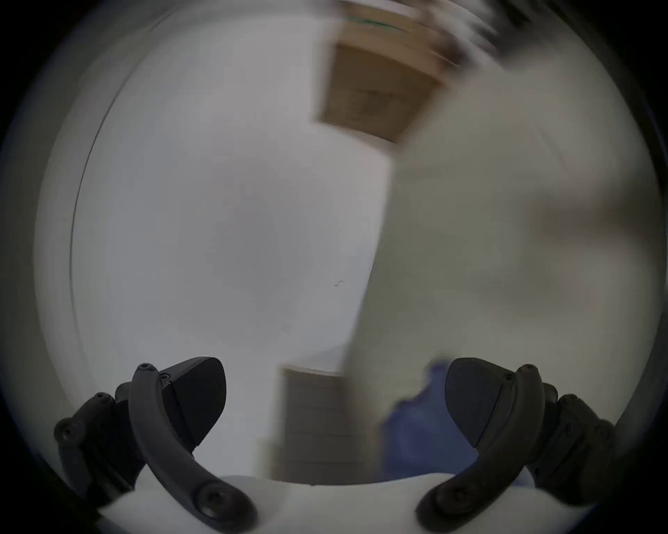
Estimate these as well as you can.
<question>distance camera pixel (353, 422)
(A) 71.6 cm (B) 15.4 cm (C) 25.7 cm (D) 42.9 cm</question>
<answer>A</answer>
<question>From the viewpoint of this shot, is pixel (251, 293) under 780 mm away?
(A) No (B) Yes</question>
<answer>A</answer>
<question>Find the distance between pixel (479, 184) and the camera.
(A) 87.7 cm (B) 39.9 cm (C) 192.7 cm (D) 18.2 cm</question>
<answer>B</answer>
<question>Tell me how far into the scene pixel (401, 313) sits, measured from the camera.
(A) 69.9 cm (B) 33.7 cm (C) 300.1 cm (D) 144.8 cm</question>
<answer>A</answer>
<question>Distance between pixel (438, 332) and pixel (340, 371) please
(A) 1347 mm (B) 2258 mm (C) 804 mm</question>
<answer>C</answer>
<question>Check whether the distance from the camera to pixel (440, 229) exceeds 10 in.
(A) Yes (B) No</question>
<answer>A</answer>
